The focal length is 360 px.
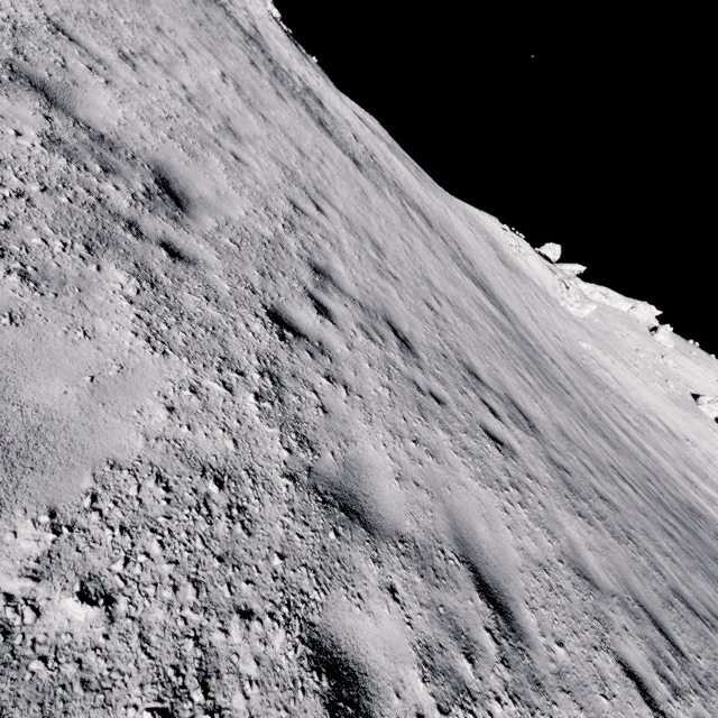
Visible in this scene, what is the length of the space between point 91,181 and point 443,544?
5061mm

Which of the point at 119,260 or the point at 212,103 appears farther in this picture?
the point at 212,103

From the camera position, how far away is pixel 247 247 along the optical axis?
495 centimetres

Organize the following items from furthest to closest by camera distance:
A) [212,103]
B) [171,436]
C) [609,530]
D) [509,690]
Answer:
1. [212,103]
2. [609,530]
3. [509,690]
4. [171,436]

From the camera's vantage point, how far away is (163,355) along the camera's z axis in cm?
281

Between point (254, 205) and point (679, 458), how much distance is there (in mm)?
37339

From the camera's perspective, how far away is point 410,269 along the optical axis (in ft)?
34.4

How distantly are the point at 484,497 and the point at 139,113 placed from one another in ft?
24.1

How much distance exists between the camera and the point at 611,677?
12.3ft

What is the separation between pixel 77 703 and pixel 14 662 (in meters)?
0.29

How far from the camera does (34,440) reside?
1894 millimetres

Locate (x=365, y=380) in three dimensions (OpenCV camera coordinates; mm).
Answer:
(79, 279, 4586)

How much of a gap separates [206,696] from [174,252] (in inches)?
143

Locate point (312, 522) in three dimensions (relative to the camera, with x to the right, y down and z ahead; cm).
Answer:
(-35, 121, 266)

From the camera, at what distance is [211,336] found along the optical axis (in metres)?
3.31

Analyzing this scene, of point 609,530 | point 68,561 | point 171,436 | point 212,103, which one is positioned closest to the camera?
point 68,561

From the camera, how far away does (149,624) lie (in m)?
1.71

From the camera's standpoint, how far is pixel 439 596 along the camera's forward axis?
9.75 feet

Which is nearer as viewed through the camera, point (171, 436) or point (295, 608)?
point (295, 608)

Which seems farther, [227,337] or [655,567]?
[655,567]

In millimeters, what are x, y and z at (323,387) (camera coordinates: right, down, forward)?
(-384, 311, 3896)

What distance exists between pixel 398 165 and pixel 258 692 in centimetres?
3162

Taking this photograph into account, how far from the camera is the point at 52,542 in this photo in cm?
168
